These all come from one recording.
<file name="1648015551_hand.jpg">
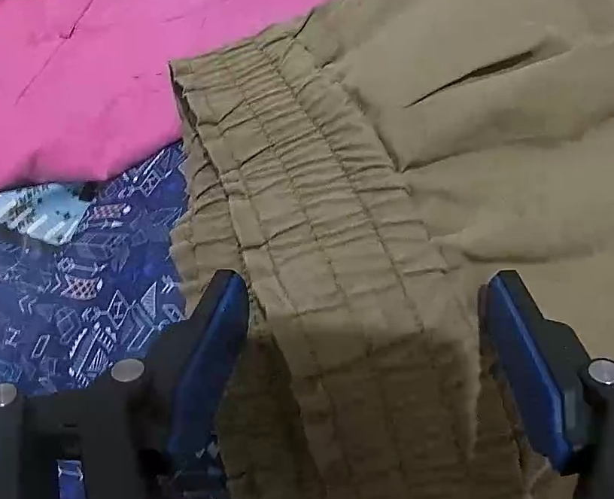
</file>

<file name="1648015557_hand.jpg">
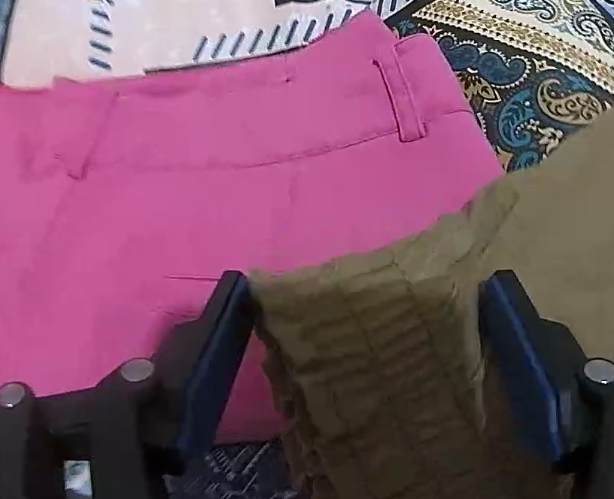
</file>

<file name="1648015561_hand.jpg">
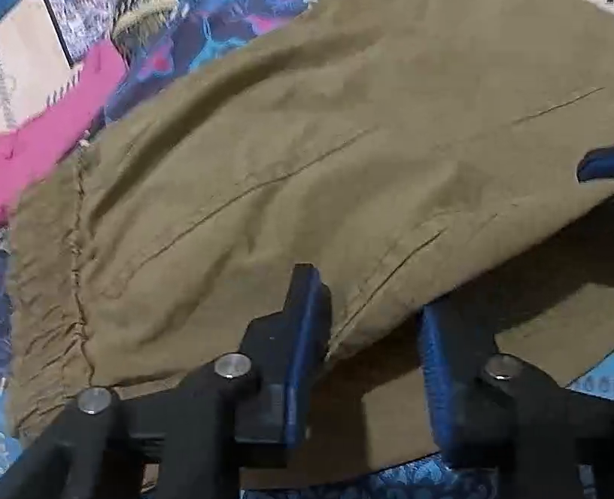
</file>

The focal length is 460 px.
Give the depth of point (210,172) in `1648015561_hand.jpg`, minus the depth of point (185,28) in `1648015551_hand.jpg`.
-0.067 meters.
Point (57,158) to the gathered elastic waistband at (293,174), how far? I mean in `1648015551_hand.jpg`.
0.146 meters.
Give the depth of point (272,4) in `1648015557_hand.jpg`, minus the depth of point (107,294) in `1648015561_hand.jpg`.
0.064 meters.
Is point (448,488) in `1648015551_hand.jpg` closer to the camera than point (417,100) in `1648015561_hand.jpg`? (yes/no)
Yes.
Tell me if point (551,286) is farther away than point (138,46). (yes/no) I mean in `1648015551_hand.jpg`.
No.
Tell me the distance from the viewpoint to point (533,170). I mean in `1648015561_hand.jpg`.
0.159 meters.
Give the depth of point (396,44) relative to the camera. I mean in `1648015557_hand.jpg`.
0.177 meters.
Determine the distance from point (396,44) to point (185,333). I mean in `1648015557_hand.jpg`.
0.146 meters.
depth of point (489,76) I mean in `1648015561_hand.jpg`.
0.208 meters.
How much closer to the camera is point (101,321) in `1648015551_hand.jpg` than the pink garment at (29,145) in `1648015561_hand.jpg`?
0.263 meters.
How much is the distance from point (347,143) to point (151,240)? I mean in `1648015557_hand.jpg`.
0.086 meters.
